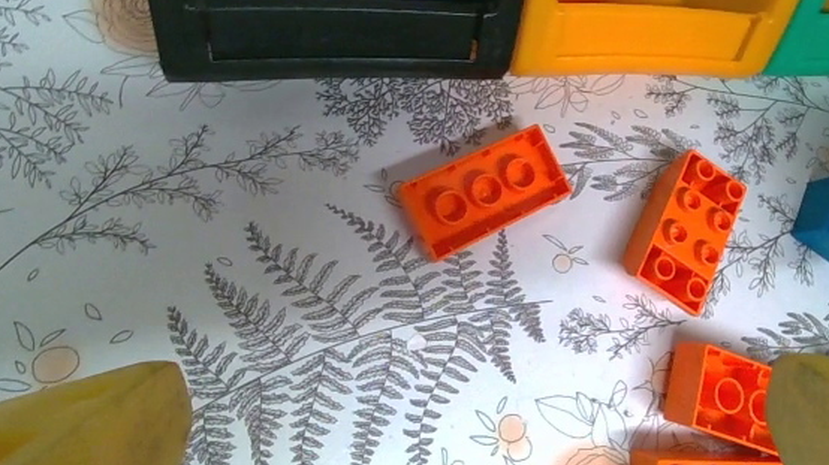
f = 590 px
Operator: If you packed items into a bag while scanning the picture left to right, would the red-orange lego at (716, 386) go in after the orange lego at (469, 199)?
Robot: yes
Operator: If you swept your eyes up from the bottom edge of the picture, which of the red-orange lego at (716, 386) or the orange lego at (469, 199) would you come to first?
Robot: the red-orange lego
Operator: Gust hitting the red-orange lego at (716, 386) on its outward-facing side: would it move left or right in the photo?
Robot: left
